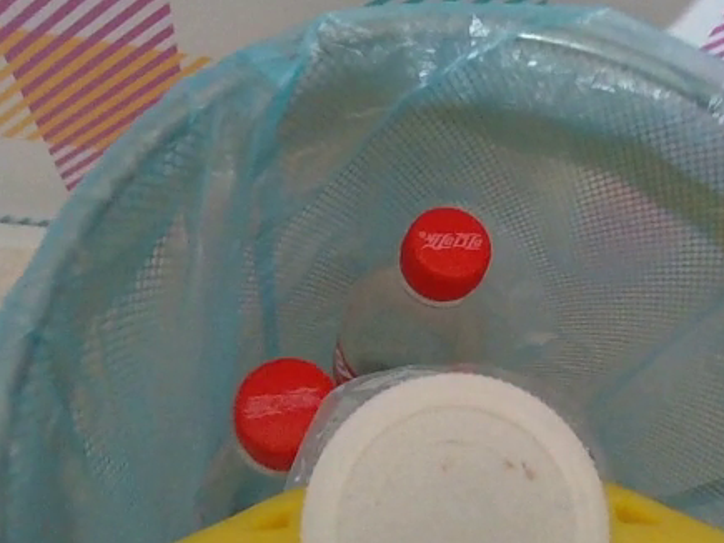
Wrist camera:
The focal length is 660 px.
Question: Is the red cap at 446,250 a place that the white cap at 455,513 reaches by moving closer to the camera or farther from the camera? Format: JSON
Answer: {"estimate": "farther"}

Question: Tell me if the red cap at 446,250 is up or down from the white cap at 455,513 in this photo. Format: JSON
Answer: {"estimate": "up"}

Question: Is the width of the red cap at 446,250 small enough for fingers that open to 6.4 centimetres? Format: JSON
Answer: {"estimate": true}

